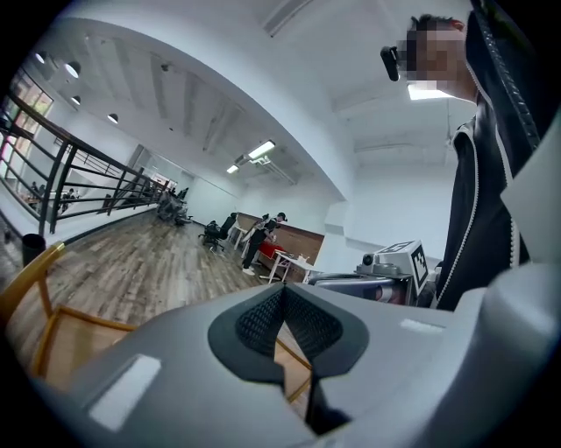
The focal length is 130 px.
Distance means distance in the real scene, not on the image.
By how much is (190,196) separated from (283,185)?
3.949 metres

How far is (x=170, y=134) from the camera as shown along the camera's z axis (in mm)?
4085

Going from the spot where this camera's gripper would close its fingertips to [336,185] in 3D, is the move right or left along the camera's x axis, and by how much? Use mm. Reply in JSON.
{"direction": "right", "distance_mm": 869}

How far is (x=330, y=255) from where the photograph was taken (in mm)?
2339

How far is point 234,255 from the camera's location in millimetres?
3687

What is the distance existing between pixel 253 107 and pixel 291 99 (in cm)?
55.8

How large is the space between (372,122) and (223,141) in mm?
4555

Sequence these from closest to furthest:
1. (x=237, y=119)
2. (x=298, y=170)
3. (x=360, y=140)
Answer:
(x=360, y=140), (x=237, y=119), (x=298, y=170)

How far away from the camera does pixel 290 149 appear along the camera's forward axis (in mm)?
1623

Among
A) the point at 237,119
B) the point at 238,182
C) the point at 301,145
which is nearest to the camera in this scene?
the point at 301,145

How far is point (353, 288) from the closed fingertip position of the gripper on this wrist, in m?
0.093

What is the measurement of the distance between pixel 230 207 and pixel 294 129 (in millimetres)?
4960

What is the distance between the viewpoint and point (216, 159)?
5323 millimetres

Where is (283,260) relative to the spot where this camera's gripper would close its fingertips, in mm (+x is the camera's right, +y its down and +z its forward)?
(25, 856, 2769)

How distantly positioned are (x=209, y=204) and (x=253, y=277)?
4109 mm

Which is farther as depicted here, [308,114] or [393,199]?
[393,199]

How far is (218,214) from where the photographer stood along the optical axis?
5.469m

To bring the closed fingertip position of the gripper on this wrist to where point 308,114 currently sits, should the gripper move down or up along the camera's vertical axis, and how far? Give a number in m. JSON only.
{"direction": "up", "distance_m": 1.495}

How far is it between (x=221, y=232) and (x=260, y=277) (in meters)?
1.779

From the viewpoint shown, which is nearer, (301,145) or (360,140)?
(301,145)

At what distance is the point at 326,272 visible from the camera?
7.401 ft

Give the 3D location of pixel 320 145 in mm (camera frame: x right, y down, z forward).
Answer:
(545, -1058, 1703)

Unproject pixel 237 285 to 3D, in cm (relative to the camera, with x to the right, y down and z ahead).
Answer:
(-74.1, 111.4, 203.1)

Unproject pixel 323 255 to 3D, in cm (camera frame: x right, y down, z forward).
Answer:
(79.0, 68.4, 244.6)

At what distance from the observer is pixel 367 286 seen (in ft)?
0.466

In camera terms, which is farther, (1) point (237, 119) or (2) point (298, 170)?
(2) point (298, 170)

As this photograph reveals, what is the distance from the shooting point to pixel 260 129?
9.942 ft
